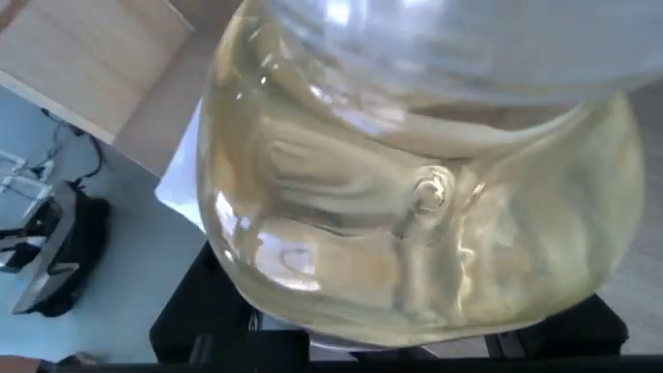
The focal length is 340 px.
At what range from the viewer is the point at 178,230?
4.903ft

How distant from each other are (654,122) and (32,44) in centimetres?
88.4

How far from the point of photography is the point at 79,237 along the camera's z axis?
1.542 metres

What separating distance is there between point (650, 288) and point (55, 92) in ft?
2.916

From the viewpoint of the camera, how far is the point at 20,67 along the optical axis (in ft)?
1.917

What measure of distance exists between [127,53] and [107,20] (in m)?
0.066

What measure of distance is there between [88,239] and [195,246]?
60.3 cm

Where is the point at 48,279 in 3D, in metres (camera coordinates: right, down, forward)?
(-1.218, 0.406, 1.442)

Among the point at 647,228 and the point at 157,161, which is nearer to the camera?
the point at 647,228

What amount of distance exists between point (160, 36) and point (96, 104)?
7.59 inches

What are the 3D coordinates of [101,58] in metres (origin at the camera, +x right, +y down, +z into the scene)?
(-0.452, -0.250, 0.659)

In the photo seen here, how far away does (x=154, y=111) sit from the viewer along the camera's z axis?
2.383 feet

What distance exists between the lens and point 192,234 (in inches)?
57.25

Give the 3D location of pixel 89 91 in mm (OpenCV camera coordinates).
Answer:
(-480, -187, 666)

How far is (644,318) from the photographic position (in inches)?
10.15

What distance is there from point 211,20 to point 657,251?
0.850m

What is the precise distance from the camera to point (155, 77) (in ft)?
2.445

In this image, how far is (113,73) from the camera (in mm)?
683

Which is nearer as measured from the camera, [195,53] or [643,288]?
[643,288]

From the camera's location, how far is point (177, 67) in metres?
0.770
